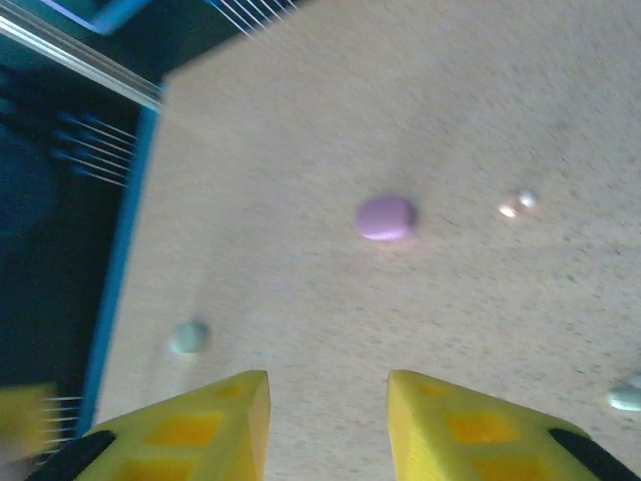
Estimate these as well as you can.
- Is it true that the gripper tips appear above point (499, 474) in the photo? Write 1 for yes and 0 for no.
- 1.
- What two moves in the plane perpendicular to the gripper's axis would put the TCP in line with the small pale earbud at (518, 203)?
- You'd move 16.5 centimetres to the right and 4.4 centimetres down.
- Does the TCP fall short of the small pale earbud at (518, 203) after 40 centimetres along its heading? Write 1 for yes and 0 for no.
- 0
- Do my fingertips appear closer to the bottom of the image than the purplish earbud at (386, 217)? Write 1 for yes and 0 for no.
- 1.
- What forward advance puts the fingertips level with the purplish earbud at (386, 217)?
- Something like 28.6 centimetres.
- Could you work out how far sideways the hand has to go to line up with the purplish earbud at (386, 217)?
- I'd say 6.0 centimetres to the right.
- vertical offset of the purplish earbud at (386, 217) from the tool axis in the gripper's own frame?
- In the gripper frame, the vertical correction needed to align with the purplish earbud at (386, 217) is 7.3 centimetres down.
